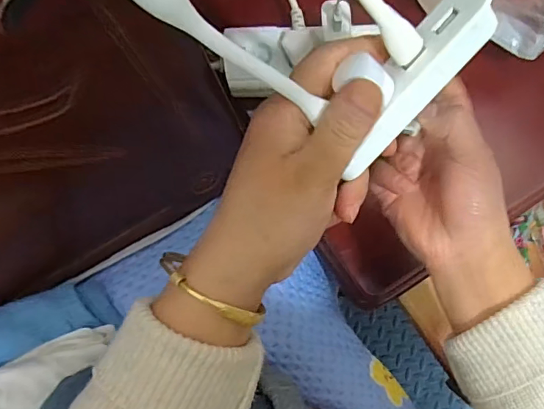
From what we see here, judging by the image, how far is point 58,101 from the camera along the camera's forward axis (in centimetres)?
31.3

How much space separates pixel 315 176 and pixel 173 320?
3.89 inches

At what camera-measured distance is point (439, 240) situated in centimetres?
28.1

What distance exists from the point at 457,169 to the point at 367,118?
0.091 meters

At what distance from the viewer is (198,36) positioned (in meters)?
0.203

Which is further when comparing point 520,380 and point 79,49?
point 79,49

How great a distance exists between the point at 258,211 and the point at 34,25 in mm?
158

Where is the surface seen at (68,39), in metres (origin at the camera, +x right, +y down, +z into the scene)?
(-0.107, -0.088, 0.299)

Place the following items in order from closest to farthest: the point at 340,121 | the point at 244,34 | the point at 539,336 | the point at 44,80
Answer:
the point at 340,121
the point at 539,336
the point at 44,80
the point at 244,34

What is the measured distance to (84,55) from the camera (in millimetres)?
312

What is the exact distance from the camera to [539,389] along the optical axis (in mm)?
247

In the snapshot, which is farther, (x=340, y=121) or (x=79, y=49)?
(x=79, y=49)

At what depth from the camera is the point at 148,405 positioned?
9.27 inches

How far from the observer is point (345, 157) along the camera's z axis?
22.1 cm

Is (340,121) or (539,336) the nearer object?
(340,121)

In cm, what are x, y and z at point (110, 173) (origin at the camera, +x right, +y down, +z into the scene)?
(-13.3, -2.3, 44.9)

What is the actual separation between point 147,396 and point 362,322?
2.305ft

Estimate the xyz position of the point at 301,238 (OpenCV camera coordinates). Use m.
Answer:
(0.016, 0.017, 0.229)

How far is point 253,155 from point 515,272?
0.172 metres

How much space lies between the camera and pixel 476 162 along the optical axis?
26.4cm

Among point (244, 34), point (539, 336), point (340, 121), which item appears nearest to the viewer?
point (340, 121)

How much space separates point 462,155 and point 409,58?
7.3 centimetres

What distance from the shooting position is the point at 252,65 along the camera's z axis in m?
0.212
